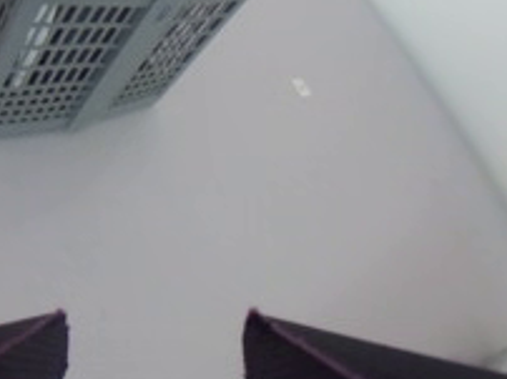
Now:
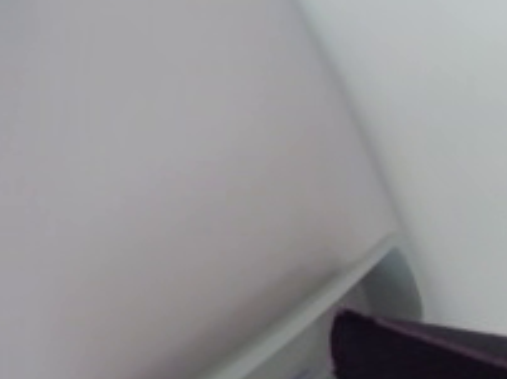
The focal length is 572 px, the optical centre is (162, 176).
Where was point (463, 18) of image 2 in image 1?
out of view
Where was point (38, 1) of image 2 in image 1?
[177, 145]
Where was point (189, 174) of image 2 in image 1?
[338, 297]
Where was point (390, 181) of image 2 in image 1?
out of view
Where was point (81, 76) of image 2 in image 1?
[226, 216]
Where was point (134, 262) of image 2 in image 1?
out of view
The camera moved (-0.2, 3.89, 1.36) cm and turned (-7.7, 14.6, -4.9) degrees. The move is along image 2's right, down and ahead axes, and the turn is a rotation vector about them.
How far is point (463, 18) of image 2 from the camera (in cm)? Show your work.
In image 1: out of view, so can't triangulate
Depth ≈ 57.8 cm
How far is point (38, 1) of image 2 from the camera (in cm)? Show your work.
In image 1: (177, 145)
Lens distortion: too large to triangulate
Depth ≈ 34.9 cm
